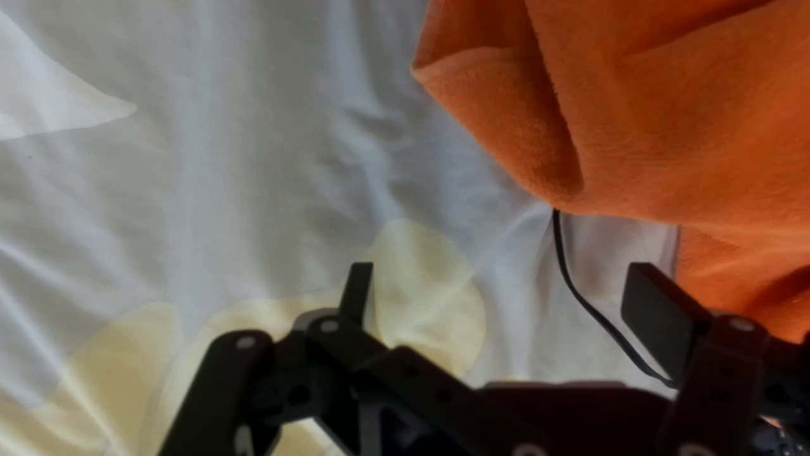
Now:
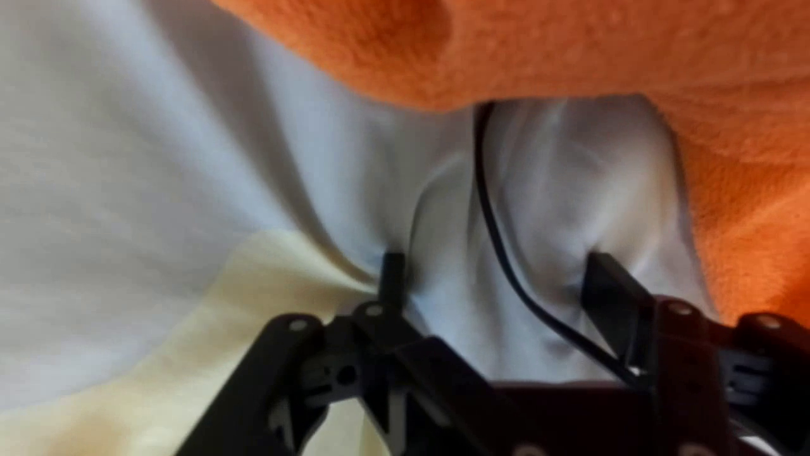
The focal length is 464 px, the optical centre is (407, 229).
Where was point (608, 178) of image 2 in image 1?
[632, 227]
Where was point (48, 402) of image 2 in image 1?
[296, 297]
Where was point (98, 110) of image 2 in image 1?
[348, 139]
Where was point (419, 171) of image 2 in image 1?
[521, 204]
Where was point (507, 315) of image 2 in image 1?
[551, 296]
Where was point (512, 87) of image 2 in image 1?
[601, 213]
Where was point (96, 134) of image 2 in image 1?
[345, 153]
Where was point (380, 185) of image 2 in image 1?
[497, 208]
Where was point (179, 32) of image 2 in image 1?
[401, 99]
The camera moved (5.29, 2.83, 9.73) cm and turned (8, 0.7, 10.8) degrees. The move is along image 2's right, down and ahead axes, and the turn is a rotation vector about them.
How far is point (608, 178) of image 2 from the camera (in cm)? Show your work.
Match in image 1: (632, 227)
Lens distortion: small
Without the rotation = (632, 227) rotated by (-8, -0.7, -10.8) degrees = (627, 250)
Disparity in y = 250 − 178 = 72 px
Pixels from centre = 250 − 229 = 21 px
Depth = (focal length × move down − pixels from centre × move ahead) / disparity = (464 × 2.83 − 21 × 9.73) / 72 = (1313.12 − 204.33) / 72 = 1108.79 / 72 = 15.4 cm
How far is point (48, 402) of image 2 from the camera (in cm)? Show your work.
Match in image 1: (296, 297)
Lens distortion: small
Without the rotation = (296, 297) rotated by (-8, -0.7, -10.8) degrees = (308, 386)
Disparity in x = 308 − 48 = 260 px
Pixels from centre = 308 − 407 = -99 px
Depth = (focal length × move right − pixels from centre × move ahead) / disparity = (464 × 5.29 − (-99) × 9.73) / 260 = (2454.56 − (-963.27)) / 260 = 3417.83 / 260 = 13.1 cm
